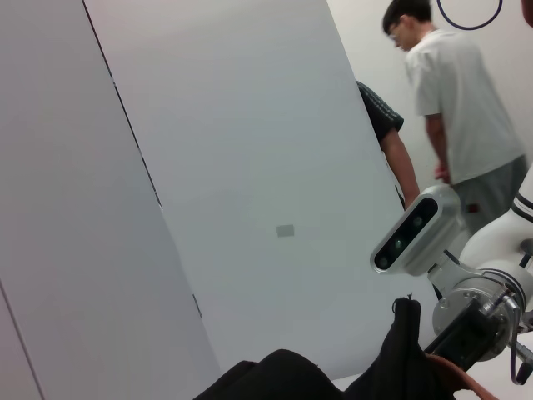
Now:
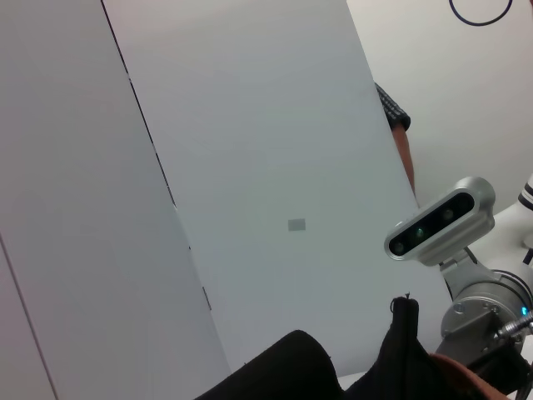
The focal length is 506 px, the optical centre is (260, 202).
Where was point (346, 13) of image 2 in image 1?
[333, 19]
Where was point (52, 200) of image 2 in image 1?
[36, 208]
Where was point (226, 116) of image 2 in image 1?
[214, 121]
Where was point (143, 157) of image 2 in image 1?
[130, 163]
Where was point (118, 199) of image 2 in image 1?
[104, 206]
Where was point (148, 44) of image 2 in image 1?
[136, 49]
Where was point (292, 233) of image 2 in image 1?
[281, 240]
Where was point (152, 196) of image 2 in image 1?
[140, 202]
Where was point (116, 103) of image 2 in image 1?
[102, 109]
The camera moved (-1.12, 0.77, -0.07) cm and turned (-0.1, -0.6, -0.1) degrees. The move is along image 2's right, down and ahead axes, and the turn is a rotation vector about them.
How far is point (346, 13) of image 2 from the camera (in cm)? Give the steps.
Match in image 1: (333, 19)
Lens distortion: small
Corrected for the turn = (333, 19) rotated by (0.1, 0.6, 0.1) degrees = (339, 18)
Shift in x = 339 - 346 = -7 px, too small to triangulate
Depth by eye: about 85.5 cm
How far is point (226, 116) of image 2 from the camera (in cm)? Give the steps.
Match in image 1: (214, 121)
Lens distortion: small
Corrected for the turn = (214, 121) rotated by (0.1, 0.6, 0.1) degrees = (219, 120)
Shift in x = 219 - 226 = -7 px, too small to triangulate
Depth by eye: about 90.0 cm
